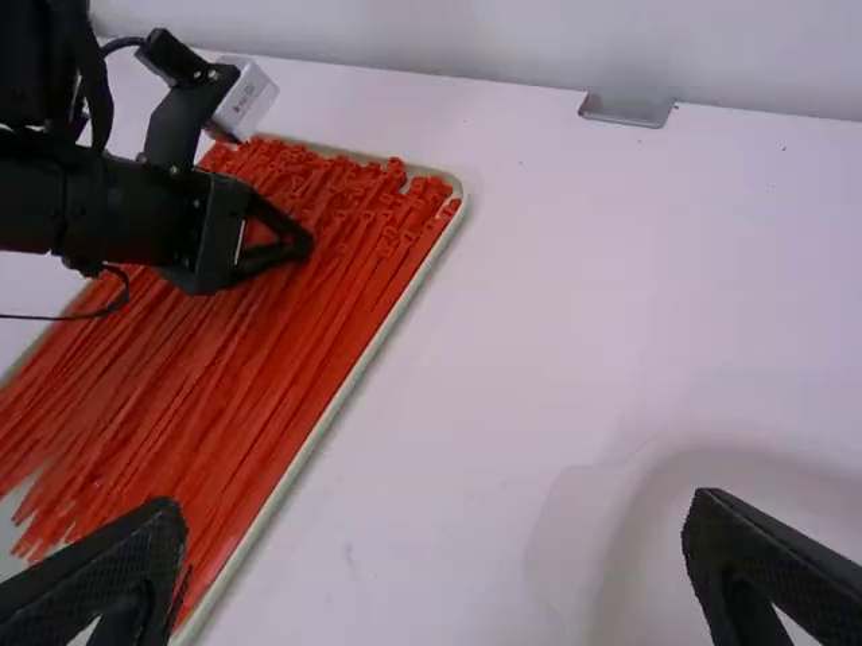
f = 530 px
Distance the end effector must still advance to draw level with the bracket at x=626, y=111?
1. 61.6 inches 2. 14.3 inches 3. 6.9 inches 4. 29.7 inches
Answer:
2. 14.3 inches
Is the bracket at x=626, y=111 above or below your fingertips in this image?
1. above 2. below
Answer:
1. above
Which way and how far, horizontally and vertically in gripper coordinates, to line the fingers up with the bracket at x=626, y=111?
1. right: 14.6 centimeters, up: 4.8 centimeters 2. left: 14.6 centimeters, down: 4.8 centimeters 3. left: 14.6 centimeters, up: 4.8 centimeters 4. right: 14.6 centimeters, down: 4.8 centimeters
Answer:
1. right: 14.6 centimeters, up: 4.8 centimeters
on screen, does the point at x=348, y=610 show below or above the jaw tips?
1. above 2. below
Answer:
2. below
